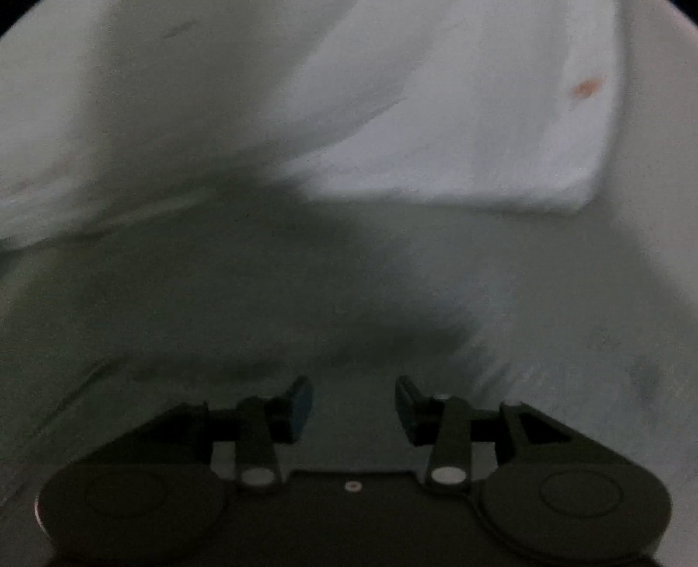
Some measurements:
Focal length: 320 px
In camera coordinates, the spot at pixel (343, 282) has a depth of 34.9 cm.
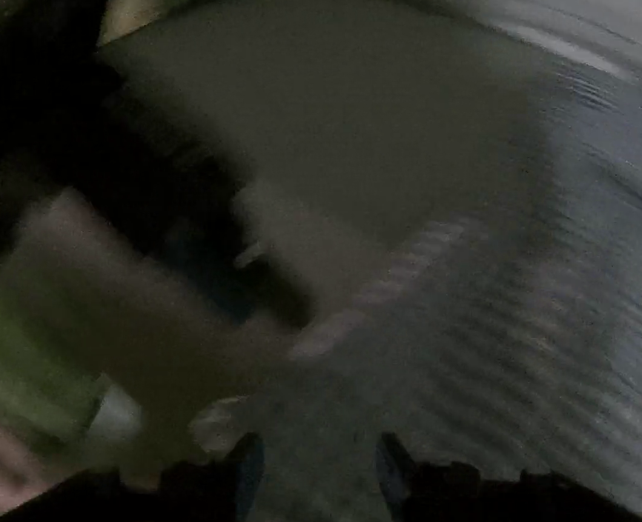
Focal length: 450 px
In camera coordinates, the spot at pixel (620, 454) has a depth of 24.0 cm.
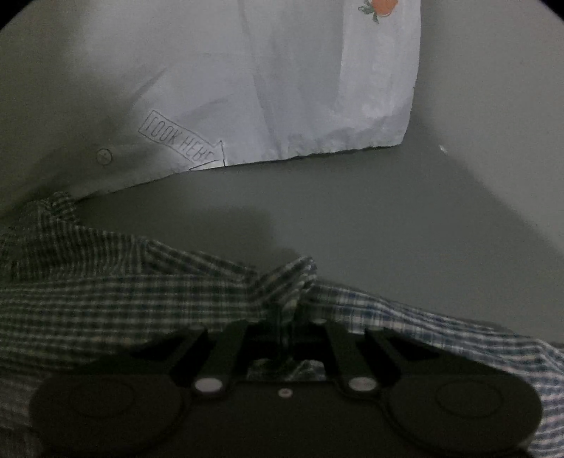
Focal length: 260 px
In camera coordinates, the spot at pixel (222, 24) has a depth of 20.3 cm.
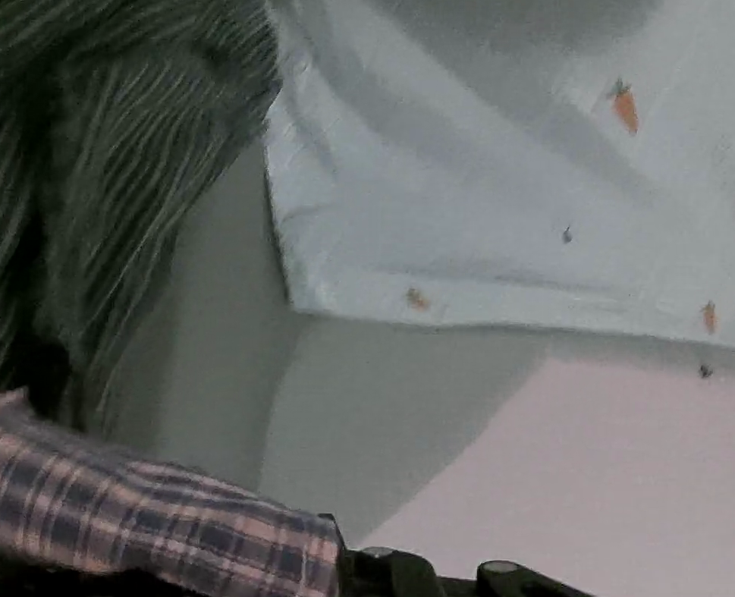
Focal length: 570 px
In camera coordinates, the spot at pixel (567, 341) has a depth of 102.6 cm.
